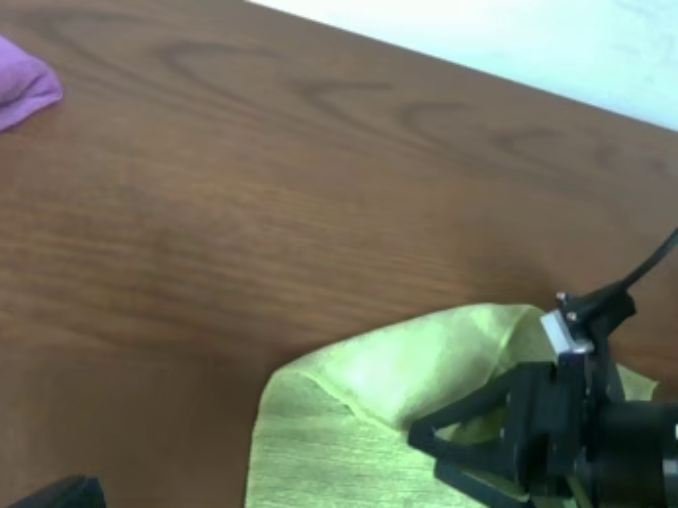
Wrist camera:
Check whether the spot at pixel column 665, row 460 lies at a greater depth than the spot at pixel column 196, row 299. Answer: no
Which is farther out, the spot at pixel column 610, row 211 or the spot at pixel column 401, row 270? Answer: the spot at pixel column 610, row 211
the depth at the spot at pixel column 96, row 43? (Unit: inches) Answer: 18.7 in
What depth does the camera see the spot at pixel column 32, row 104 at? (Unit: inches) Answer: 16.2 in
Does the gap between the lens and the spot at pixel column 239, row 86 exceed 44 in? Answer: no
